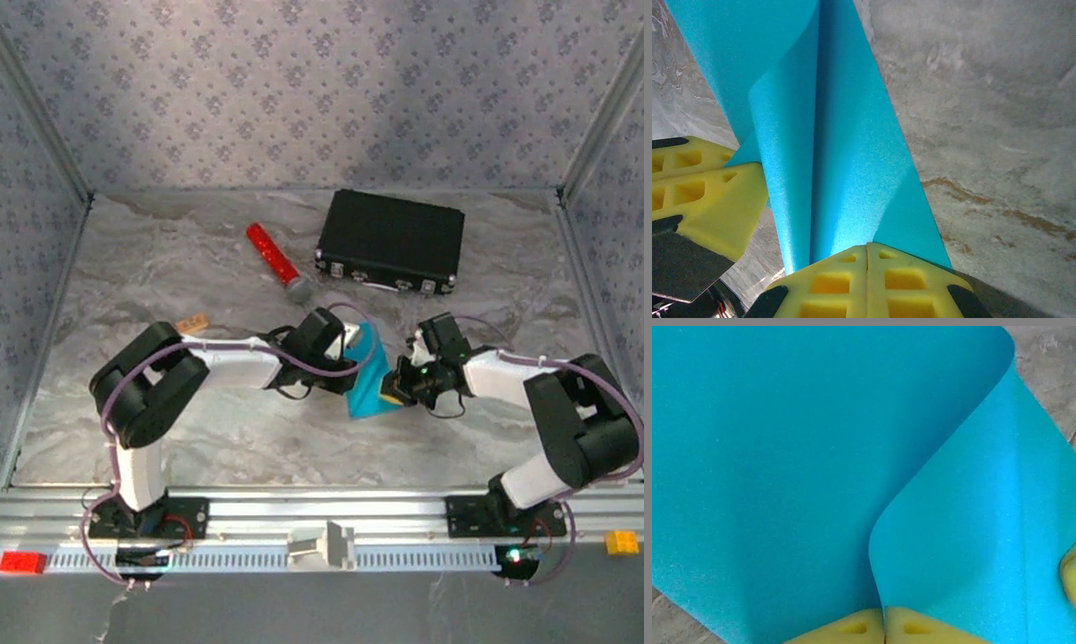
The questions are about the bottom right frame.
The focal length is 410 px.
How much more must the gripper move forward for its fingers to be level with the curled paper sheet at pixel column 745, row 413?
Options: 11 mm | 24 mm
11 mm
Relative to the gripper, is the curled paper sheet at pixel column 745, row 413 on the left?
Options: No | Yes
Yes
